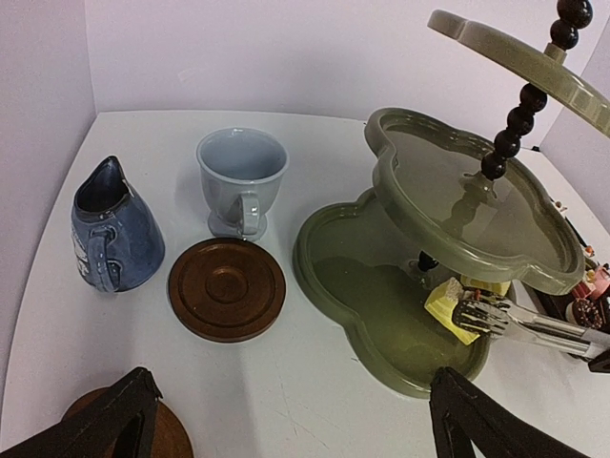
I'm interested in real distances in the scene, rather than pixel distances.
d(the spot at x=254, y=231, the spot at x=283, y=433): 16.9cm
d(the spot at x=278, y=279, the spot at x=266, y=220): 8.4cm
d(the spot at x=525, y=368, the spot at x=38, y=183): 60.3cm
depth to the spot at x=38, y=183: 29.1cm
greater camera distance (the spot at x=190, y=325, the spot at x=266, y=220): the spot at x=266, y=220
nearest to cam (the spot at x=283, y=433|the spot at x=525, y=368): the spot at x=283, y=433
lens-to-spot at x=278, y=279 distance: 30.5cm
